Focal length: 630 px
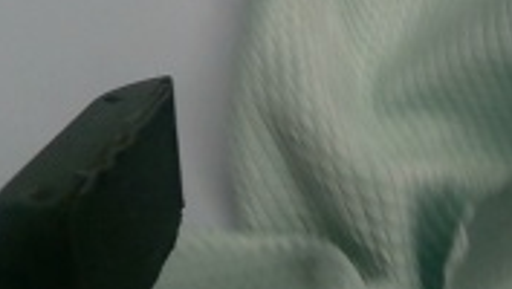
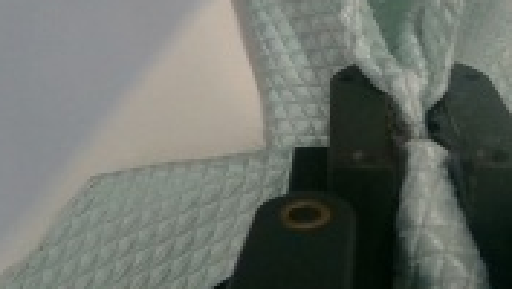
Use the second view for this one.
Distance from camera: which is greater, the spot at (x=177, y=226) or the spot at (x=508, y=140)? spot at (x=177, y=226)
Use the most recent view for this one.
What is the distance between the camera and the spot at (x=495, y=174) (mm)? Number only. 72
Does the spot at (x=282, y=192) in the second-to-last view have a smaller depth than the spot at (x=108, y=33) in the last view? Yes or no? Yes
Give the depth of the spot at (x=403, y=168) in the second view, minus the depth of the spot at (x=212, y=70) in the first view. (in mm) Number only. -73
